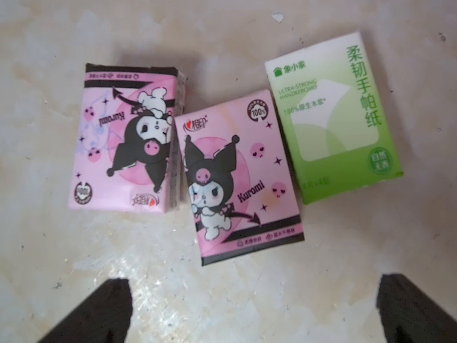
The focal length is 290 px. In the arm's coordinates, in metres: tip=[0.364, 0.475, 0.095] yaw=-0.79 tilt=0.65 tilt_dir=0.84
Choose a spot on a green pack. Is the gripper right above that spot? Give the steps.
Green pack: pixel (332, 118)
Where the gripper would land: (257, 254)
Gap right in the image ≈ 0.040 m
Gap up in the image ≈ 0.067 m
Image right, in the arm's axes = (cos(yaw), sin(yaw)) = (cos(-0.79), sin(-0.79)) = (0.704, -0.710)
Image up, in the arm's axes = (-sin(yaw), cos(yaw)) = (0.710, 0.704)
Move = gap right · image right + gap up · image up = 0.040 · (0.704, -0.710) + 0.067 · (0.710, 0.704) = (0.076, 0.019) m
Goal = tip + move = (0.364, 0.475) + (0.076, 0.019) = (0.440, 0.494) m
Distance to move = √(0.076² + 0.019²) = 0.078 m
Lined up (within 0.02 m)? 0.078 ≥ 0.02, so no
